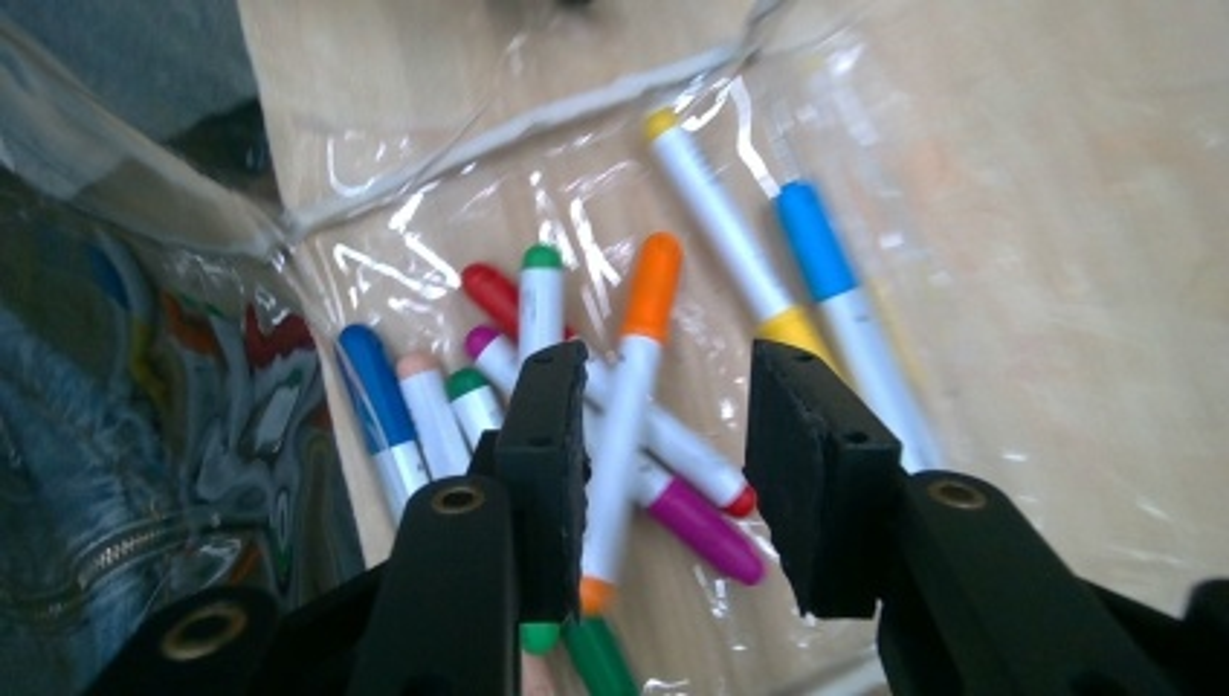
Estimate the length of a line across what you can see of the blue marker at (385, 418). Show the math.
Actual size ≈ 1.7 cm
Opposite edges: (363, 427), (406, 411)
Apparent size = √((406 − 363)² + (427 − 411)²) = 46 px
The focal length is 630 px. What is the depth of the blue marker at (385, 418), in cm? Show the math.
Depth = focal length × actual size / apparent size = 630 × 1.7 / 46 = 23.3 cm
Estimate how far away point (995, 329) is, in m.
0.25
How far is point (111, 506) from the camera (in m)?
0.25
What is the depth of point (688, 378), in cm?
24.1
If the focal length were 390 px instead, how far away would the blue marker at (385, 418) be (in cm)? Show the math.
Depth = focal length × actual size / apparent size = 390 × 1.7 / 46 = 14.4 cm
